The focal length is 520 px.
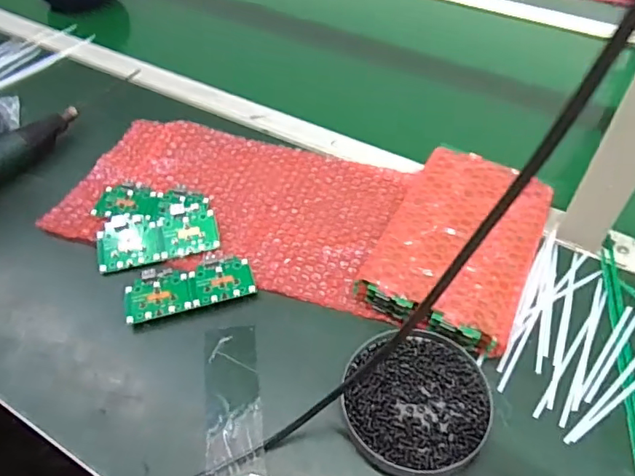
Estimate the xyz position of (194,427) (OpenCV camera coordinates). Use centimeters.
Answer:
(-9.5, 14.8, 40.6)

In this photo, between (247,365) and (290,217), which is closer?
(247,365)

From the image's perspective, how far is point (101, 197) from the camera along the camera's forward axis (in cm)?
55.8

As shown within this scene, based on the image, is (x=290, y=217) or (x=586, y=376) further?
(x=290, y=217)

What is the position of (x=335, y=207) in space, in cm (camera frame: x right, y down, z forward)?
(1.9, -3.2, 55.3)

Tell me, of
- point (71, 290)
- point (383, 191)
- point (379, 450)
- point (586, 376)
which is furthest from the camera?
point (383, 191)

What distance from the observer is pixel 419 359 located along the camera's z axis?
16.81 inches

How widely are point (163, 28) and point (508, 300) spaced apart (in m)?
0.764

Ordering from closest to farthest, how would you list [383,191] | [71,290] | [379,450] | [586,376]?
1. [379,450]
2. [586,376]
3. [71,290]
4. [383,191]

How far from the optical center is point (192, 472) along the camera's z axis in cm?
38.9

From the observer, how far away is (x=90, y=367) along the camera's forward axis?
0.442 meters

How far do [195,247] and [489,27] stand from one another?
22.93 inches

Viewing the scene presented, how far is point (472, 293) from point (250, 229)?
0.753ft

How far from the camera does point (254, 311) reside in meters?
0.479

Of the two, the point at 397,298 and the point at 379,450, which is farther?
the point at 397,298

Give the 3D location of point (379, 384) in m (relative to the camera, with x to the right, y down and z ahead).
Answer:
(0.049, 0.116, 0.412)

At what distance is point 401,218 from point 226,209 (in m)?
0.186

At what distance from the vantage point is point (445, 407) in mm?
403

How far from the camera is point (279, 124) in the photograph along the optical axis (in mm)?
652

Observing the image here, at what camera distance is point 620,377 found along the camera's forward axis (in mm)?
427

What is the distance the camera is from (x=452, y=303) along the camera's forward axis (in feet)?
1.424

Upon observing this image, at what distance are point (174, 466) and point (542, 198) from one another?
41.4 cm

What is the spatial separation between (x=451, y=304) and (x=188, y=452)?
0.238 m
